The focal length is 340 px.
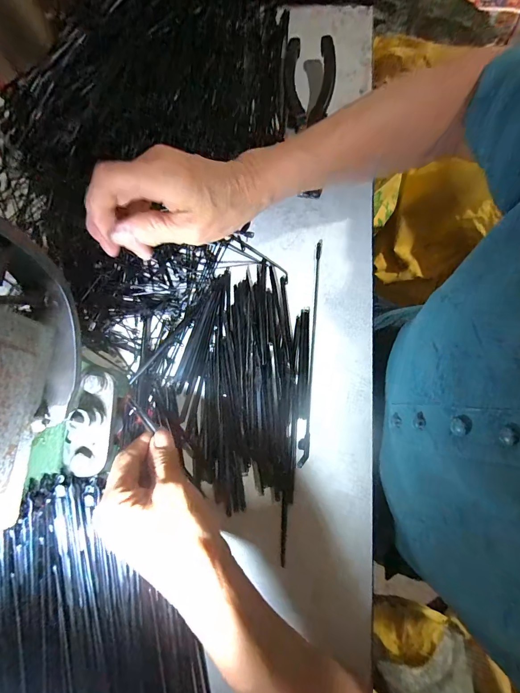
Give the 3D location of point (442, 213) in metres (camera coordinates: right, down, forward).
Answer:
(0.378, -0.276, 0.706)

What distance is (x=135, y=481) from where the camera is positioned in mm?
217

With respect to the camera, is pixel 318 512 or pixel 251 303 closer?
pixel 318 512

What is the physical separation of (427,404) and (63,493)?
0.272 meters

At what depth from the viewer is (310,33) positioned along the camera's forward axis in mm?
381

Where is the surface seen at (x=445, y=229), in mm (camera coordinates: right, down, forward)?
(395, -249, 724)

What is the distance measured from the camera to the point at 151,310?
0.323 m

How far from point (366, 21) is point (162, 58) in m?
0.236

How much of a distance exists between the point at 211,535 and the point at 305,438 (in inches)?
4.89

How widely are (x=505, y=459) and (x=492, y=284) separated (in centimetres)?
10.5

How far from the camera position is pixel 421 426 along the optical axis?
0.767 feet

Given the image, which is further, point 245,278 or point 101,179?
point 245,278

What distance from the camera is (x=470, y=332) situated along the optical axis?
21.8cm

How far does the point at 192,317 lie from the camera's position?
321 millimetres

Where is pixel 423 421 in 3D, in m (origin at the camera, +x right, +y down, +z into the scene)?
(0.112, 0.051, 0.233)

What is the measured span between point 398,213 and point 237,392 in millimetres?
630

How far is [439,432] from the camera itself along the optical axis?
0.221m

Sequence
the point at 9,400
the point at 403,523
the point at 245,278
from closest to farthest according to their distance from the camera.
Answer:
the point at 9,400, the point at 403,523, the point at 245,278

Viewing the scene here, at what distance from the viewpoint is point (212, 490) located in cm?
28.3

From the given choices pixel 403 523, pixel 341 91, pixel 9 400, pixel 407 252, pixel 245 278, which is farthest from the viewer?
pixel 407 252

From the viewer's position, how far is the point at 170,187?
208 mm

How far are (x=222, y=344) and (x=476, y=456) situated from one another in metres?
0.208

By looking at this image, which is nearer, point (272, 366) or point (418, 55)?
point (272, 366)
